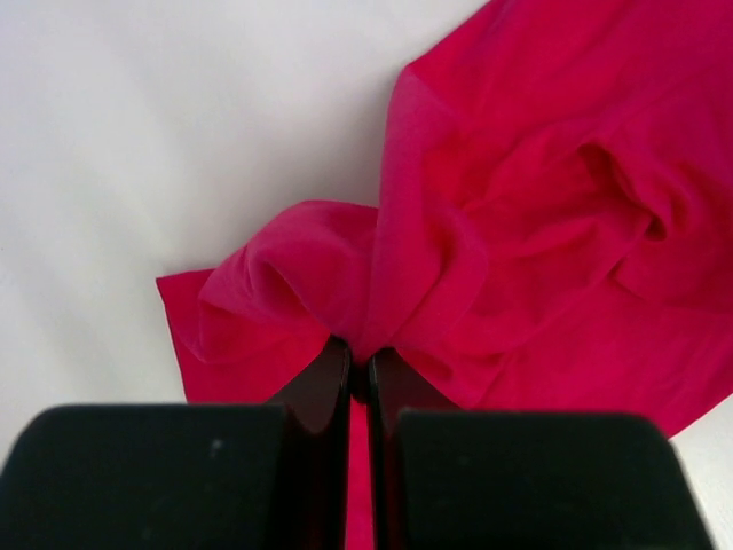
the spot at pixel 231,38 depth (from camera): 10 in.
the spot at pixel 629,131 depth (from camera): 10 in.
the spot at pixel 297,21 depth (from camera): 10 in.
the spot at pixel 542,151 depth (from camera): 10 in.
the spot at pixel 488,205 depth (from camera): 10 in.
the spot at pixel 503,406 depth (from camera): 10 in.
